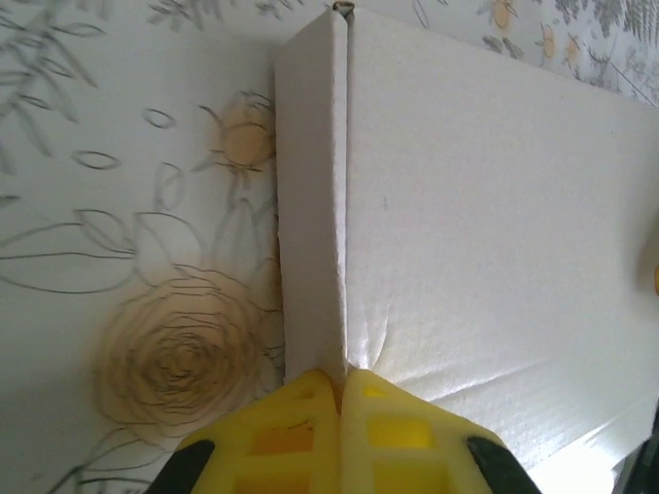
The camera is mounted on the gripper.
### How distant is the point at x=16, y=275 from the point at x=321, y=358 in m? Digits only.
0.063

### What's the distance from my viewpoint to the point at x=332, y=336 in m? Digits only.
0.089

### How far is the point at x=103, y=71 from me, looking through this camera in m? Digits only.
0.079

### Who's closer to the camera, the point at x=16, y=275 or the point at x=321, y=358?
point at x=16, y=275

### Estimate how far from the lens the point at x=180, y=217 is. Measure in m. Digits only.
0.091

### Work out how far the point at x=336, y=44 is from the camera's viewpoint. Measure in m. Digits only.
0.081

